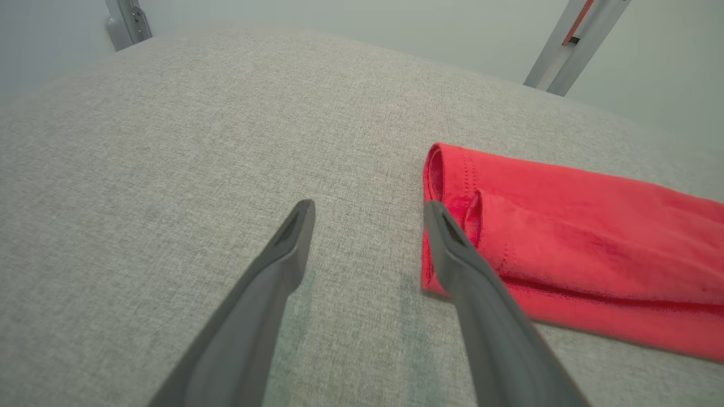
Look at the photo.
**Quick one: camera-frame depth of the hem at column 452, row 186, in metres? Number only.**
0.150

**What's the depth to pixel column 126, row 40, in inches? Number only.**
24.4

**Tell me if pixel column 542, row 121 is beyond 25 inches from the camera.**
no

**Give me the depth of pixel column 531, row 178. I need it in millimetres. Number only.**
162

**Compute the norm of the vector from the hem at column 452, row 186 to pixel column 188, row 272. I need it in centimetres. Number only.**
13.7

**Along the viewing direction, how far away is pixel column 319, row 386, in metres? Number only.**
0.104

